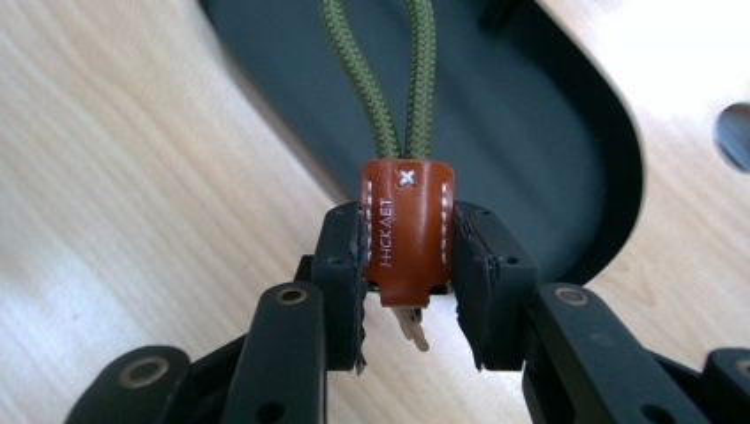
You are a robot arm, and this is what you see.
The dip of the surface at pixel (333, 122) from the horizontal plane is 1°.
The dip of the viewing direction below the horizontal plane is 81°.
